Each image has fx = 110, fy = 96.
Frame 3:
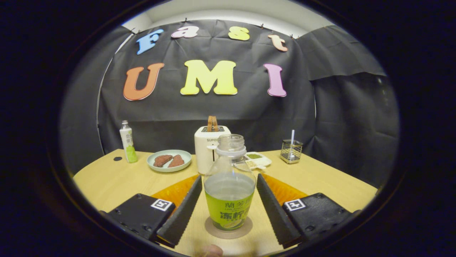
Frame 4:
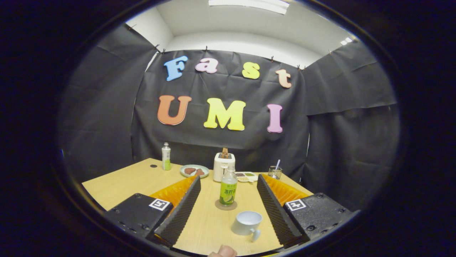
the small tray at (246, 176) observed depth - 27.2 inches
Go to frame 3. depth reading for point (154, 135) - 21.9 inches
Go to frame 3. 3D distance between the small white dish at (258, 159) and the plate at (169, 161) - 15.1 inches
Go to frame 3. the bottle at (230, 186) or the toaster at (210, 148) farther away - the toaster
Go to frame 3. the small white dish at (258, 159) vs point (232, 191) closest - point (232, 191)
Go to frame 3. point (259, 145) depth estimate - 28.3 inches
